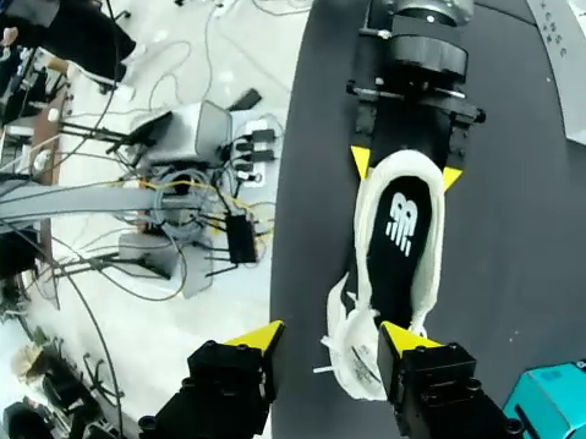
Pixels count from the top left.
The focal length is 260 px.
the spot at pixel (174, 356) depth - 1.407 m
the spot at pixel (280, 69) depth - 1.121 m
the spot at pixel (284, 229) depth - 0.328 m
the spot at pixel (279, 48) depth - 1.118 m
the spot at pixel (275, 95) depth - 1.133 m
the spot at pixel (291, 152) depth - 0.320 m
